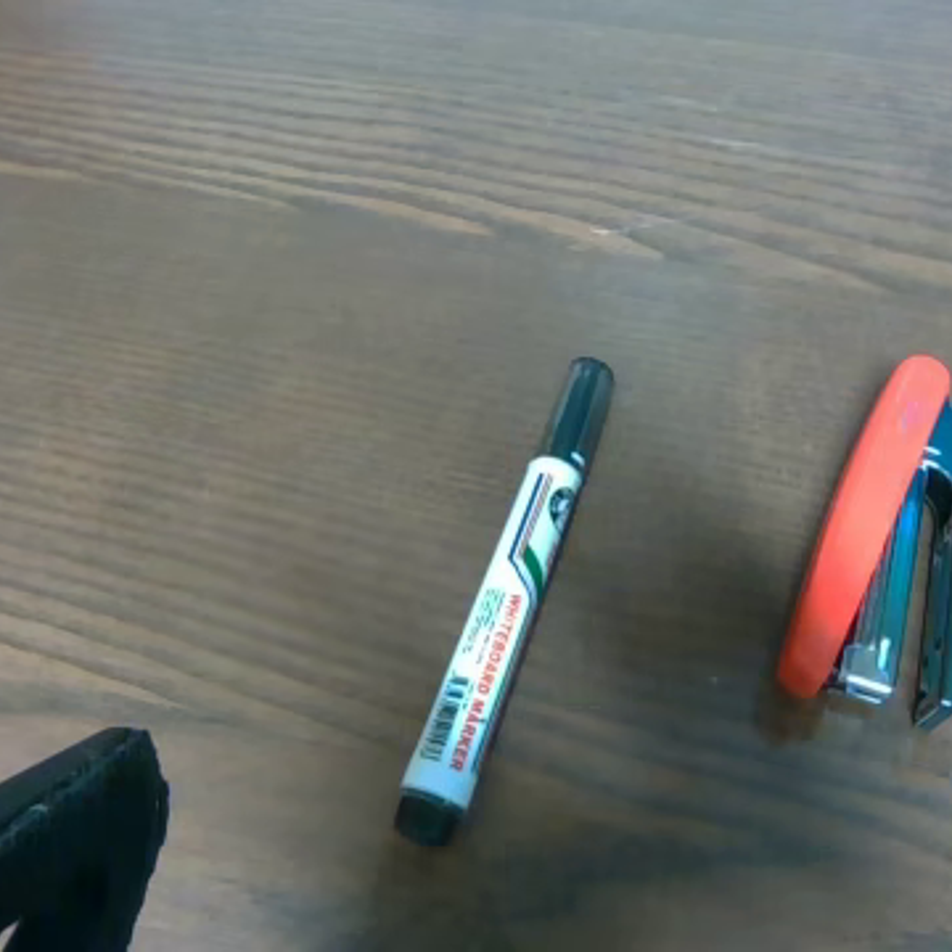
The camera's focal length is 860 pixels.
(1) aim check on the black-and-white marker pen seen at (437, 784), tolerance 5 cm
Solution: no
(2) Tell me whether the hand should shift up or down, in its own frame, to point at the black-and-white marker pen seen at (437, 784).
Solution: down
